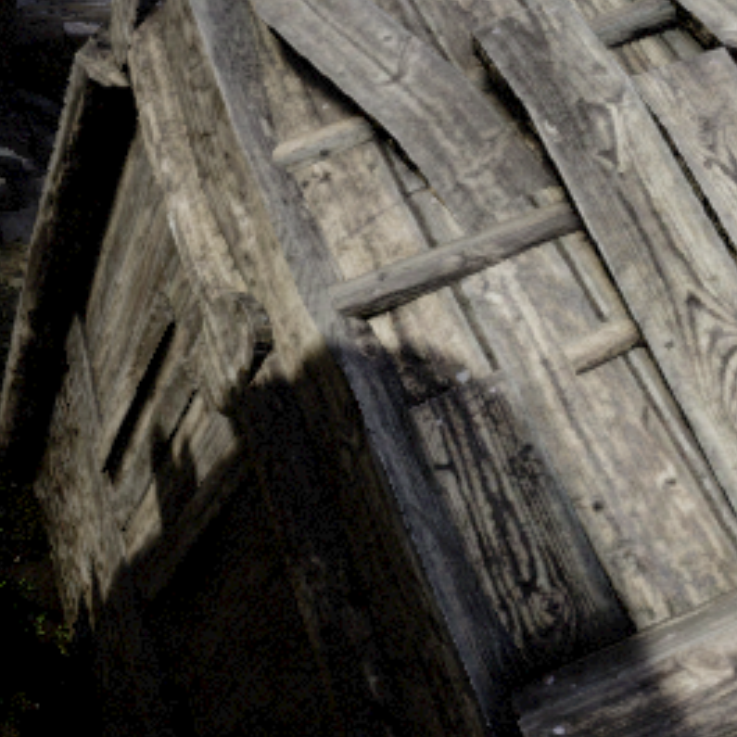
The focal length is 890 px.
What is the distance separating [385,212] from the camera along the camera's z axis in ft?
12.7

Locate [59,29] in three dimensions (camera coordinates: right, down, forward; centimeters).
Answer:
(-402, -437, 1222)

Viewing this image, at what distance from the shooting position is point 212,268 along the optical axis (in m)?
4.21

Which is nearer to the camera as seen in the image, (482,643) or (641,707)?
(641,707)

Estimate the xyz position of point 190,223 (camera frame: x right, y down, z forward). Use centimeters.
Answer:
(-85, -68, 439)

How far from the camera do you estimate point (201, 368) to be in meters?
4.28

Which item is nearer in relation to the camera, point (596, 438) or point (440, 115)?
point (596, 438)

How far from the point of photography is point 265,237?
154 inches

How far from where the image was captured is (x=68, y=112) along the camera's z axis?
5796 millimetres

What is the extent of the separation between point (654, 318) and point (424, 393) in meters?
0.88

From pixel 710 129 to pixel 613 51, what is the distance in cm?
74

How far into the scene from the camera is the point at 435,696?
9.02 feet

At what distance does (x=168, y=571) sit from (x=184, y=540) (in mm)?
301

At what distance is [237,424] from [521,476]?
1.67m

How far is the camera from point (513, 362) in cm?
337

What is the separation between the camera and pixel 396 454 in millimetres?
3145

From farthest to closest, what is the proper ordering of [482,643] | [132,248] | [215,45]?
[132,248] → [215,45] → [482,643]

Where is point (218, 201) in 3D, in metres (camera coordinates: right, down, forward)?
(-0.70, -0.76, 4.29)

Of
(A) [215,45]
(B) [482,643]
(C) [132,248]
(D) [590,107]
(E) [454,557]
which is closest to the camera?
(B) [482,643]

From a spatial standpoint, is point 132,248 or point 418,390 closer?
point 418,390

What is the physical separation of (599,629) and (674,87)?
2.29m

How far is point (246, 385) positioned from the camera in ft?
12.6

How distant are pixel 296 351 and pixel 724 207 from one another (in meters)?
1.76
